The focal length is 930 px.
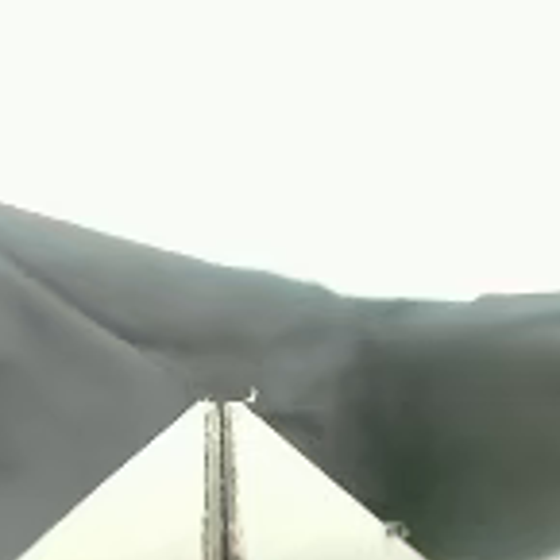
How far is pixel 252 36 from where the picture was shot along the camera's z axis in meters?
0.49

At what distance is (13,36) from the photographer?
1.366ft

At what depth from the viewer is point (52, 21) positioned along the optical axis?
16.85 inches

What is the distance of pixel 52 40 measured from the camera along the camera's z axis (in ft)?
1.41

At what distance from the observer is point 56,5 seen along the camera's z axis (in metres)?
0.43

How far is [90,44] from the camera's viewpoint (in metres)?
0.44

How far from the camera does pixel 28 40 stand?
0.42 meters

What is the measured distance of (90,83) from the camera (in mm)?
441
